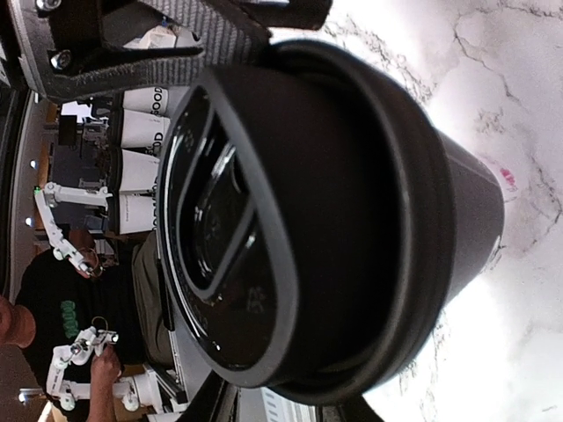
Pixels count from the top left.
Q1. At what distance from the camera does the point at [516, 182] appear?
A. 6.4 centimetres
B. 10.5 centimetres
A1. B. 10.5 centimetres

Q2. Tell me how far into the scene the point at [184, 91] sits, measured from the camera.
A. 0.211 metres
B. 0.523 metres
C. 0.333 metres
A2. B. 0.523 metres

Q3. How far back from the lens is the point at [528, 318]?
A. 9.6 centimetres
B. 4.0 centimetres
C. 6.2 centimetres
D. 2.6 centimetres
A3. A. 9.6 centimetres

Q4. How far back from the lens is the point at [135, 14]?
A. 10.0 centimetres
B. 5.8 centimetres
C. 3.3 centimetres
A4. A. 10.0 centimetres

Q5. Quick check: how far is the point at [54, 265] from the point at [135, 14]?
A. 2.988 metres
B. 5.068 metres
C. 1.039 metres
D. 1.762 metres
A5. C. 1.039 metres

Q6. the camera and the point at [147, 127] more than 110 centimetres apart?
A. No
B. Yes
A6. A. No

